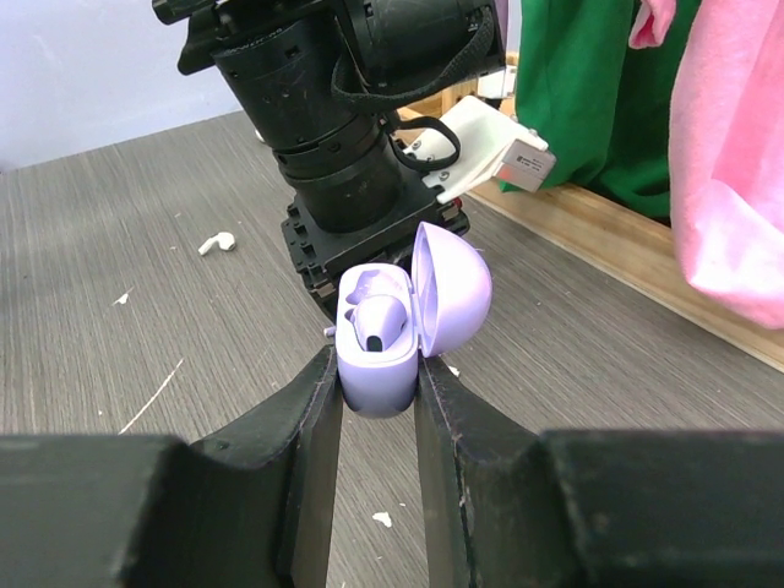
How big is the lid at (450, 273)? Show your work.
Physical size ≈ 3.0 cm
Endpoints: (444, 230), (461, 345)
Apparent size = √((461 - 444)² + (345 - 230)²) = 116 px
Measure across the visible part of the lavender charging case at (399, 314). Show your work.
Physical size ≈ 4.6 cm
Endpoints: (340, 379), (466, 242)
Apparent size = √((466 - 340)² + (379 - 242)²) = 186 px
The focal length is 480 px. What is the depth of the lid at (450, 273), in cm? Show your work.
Distance from the camera = focal length × physical size / apparent size = 480 × 3.0 / 116 = 12.4 cm
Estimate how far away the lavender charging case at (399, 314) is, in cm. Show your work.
Distance from the camera = focal length × physical size / apparent size = 480 × 4.6 / 186 = 11.9 cm
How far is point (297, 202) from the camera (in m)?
0.295
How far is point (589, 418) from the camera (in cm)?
29.1
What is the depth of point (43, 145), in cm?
62.3
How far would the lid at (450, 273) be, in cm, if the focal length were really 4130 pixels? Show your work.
Distance from the camera = focal length × physical size / apparent size = 4130 × 3.0 / 116 = 106.8 cm
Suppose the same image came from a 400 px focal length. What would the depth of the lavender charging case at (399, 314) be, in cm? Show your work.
Distance from the camera = focal length × physical size / apparent size = 400 × 4.6 / 186 = 9.9 cm
